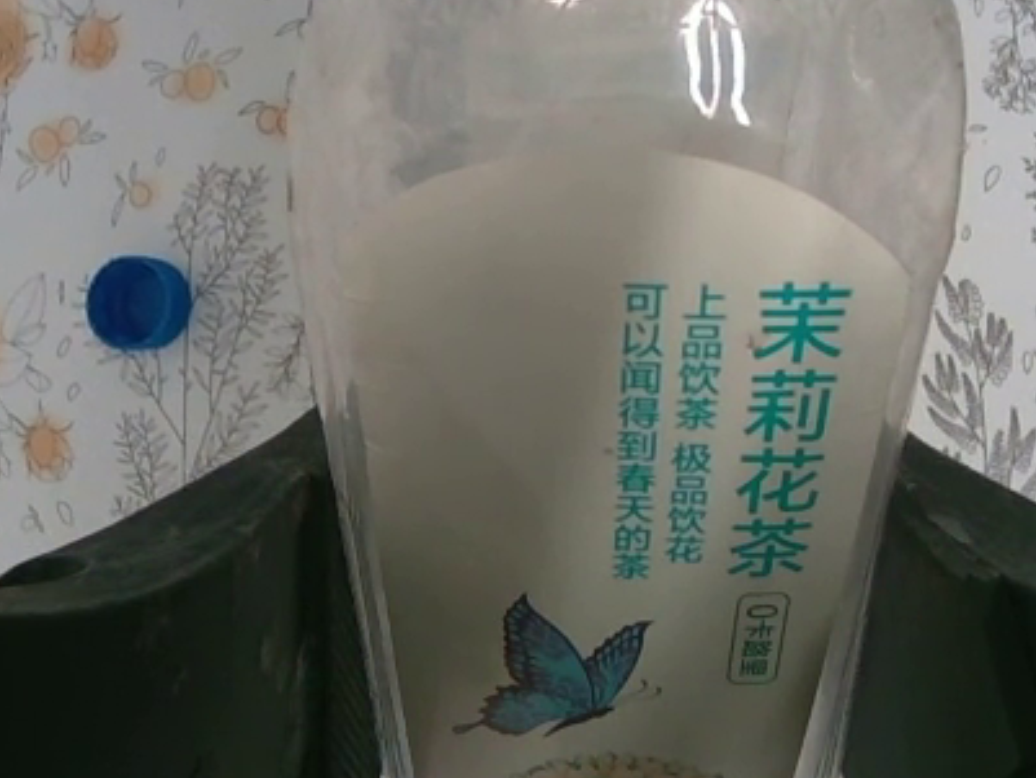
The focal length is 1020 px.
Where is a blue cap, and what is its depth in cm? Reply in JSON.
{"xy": [138, 303], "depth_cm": 33.1}
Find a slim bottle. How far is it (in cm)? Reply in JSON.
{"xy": [626, 122], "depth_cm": 6.9}
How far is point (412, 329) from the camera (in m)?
0.08
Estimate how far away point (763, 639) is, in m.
0.09
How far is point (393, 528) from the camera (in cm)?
9.1
